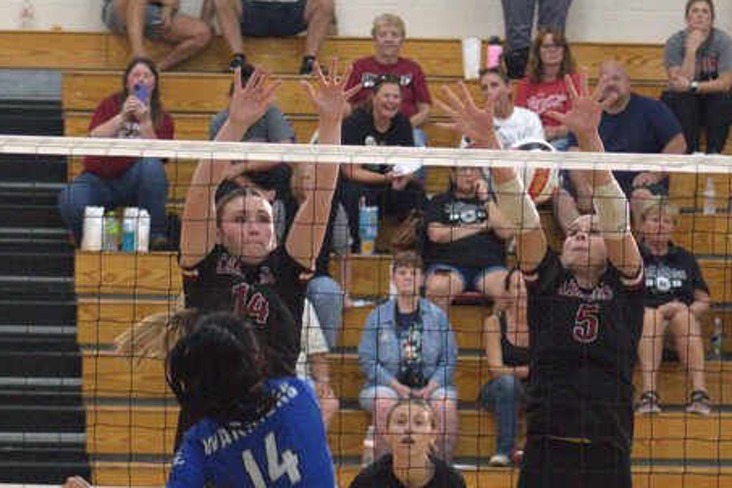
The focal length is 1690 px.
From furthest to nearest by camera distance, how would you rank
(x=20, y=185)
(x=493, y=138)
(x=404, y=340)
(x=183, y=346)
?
(x=20, y=185), (x=404, y=340), (x=493, y=138), (x=183, y=346)

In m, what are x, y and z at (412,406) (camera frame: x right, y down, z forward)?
(0.20, 0.69, 7.24)

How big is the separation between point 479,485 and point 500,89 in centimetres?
345

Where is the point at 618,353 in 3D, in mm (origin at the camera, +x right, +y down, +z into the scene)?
(988, 427, 6679)

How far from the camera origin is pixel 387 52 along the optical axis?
1305 centimetres

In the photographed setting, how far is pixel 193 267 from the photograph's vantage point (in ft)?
20.6

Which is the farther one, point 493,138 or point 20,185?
point 20,185

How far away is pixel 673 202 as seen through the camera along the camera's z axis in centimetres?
1251

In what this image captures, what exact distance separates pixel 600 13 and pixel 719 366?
483 centimetres

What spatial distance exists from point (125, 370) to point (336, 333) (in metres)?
1.42

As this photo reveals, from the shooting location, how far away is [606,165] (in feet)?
21.4

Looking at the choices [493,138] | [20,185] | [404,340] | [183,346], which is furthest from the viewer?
[20,185]

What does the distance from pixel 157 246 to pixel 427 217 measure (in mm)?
1885

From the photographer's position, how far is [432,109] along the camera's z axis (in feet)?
46.5

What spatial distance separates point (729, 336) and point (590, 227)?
5.51m

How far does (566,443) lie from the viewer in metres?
6.75

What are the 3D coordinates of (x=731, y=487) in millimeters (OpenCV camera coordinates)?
(2253, 1501, 10545)

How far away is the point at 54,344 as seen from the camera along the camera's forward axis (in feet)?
38.2

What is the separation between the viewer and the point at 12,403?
11.2 m

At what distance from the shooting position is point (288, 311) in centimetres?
625

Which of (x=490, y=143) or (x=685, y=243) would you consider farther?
(x=685, y=243)

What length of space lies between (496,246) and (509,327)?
197 cm

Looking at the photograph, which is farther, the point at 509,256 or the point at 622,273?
the point at 509,256
